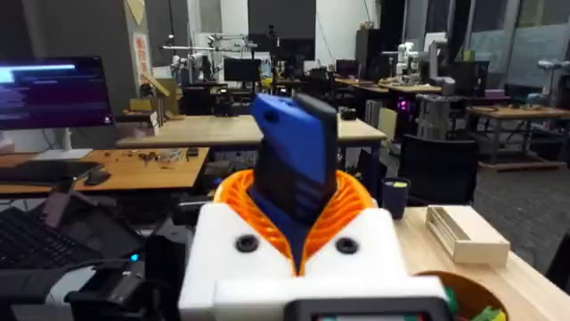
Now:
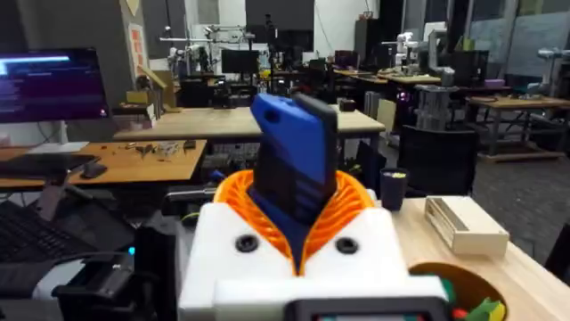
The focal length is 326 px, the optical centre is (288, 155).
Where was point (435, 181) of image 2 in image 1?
[436, 190]
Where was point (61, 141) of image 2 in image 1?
[65, 148]
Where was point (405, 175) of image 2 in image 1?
[407, 184]
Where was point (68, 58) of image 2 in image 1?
[73, 66]
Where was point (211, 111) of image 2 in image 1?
[213, 119]
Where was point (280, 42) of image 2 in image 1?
[282, 51]
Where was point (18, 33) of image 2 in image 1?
[24, 41]
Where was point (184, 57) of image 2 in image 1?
[187, 65]
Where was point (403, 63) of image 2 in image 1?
[403, 73]
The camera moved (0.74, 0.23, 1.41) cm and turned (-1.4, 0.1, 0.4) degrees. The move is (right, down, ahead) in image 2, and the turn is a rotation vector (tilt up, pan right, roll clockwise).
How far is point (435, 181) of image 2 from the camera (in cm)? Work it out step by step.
Same point in image 1: (436, 190)
Lens distortion: small
Without the rotation = (436, 190) rotated by (1.4, -0.1, -0.4) degrees = (435, 181)
Shift in x = 435 − 435 = 0 px, too small to triangulate
Estimated depth ≈ 197.2 cm
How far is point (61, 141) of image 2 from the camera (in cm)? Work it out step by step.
Same point in image 1: (65, 148)
Lens distortion: small
Without the rotation = (65, 148) rotated by (1.4, -0.1, -0.4) degrees = (64, 142)
Shift in x = 64 − 61 = 3 px, too small to triangulate
Estimated depth ≈ 209.8 cm
